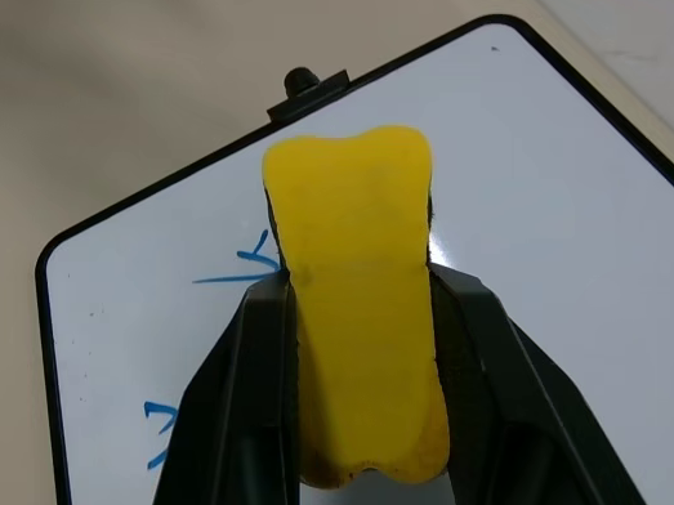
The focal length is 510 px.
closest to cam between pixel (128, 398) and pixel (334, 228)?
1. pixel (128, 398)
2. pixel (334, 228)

2.

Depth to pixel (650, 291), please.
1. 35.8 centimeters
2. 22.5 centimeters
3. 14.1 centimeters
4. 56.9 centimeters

3.

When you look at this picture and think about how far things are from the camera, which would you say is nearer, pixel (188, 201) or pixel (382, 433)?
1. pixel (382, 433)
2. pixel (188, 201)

1.

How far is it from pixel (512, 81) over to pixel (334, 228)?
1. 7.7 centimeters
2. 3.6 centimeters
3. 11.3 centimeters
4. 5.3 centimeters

3.

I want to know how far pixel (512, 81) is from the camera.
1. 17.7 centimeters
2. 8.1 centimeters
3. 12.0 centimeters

1.

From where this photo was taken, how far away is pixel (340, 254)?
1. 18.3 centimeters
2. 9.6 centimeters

2.

